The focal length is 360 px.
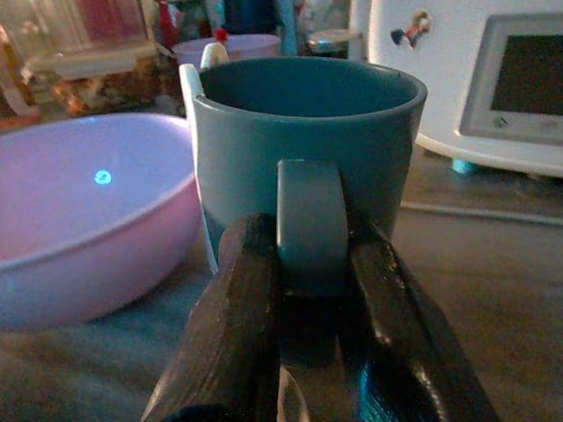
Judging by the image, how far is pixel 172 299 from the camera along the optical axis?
0.601ft

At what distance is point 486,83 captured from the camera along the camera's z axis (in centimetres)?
22.9

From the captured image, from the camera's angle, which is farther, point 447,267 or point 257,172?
point 447,267

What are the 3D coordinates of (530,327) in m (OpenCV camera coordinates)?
(0.111, 0.055, 0.159)

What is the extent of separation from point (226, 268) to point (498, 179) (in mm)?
281

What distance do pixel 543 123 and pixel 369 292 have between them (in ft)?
0.750

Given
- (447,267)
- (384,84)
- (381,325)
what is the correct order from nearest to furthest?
(381,325) → (384,84) → (447,267)

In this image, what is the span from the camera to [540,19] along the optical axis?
20.2cm

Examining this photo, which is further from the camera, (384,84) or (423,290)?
(384,84)

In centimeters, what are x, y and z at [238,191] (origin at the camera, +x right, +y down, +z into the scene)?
(-1.2, -0.4, 10.0)

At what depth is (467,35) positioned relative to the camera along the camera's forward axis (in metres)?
0.222

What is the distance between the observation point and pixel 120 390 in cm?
14.4

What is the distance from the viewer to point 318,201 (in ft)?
0.247

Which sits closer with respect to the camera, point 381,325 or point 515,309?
point 381,325

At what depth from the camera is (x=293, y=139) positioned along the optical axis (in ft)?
0.283

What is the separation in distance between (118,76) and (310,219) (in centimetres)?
51.2

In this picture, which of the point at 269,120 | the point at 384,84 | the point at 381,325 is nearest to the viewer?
the point at 381,325

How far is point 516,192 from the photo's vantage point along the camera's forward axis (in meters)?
0.264

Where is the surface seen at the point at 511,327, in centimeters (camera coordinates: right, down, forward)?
(10.4, 5.5, 16.0)

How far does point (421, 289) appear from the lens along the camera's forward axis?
0.211 ft

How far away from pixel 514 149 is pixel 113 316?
260mm

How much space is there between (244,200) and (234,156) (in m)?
0.013

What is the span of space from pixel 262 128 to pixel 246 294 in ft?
0.139
